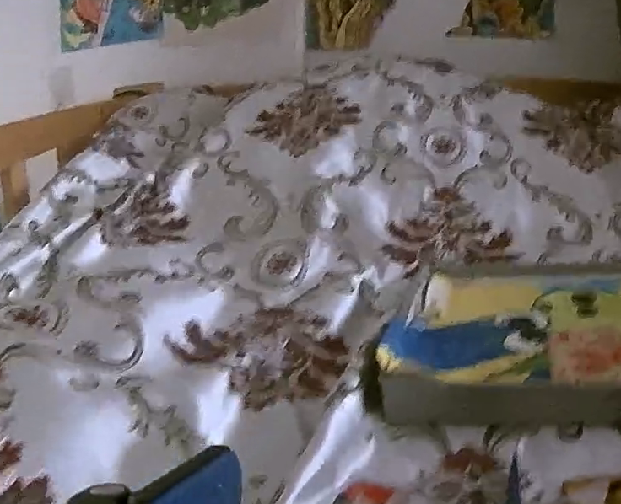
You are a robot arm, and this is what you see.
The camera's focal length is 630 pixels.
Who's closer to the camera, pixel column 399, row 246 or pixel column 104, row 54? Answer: pixel column 399, row 246
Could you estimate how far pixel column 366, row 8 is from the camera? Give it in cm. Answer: 124.8 centimeters
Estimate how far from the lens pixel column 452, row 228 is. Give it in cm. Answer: 74.2 centimeters
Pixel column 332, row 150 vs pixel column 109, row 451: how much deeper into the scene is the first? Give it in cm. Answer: 47.9 centimeters
